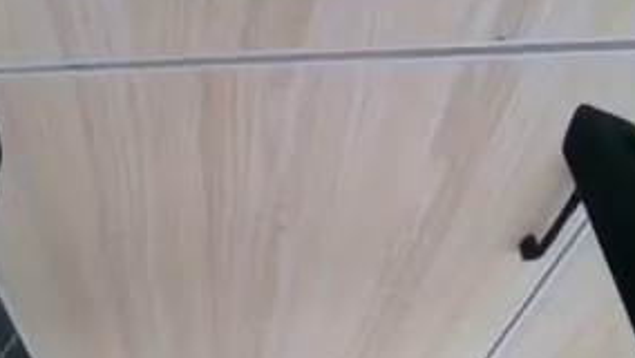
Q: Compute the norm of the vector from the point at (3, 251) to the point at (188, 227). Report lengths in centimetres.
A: around 14.1 cm
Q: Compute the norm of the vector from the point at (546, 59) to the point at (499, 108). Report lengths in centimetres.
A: around 4.8 cm
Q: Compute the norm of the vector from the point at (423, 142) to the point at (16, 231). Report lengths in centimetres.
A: around 30.1 cm
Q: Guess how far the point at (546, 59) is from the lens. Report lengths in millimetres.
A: around 475 mm
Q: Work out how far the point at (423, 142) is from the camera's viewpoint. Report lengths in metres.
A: around 0.525 m
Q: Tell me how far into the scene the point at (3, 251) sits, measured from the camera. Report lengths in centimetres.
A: around 53.3 cm
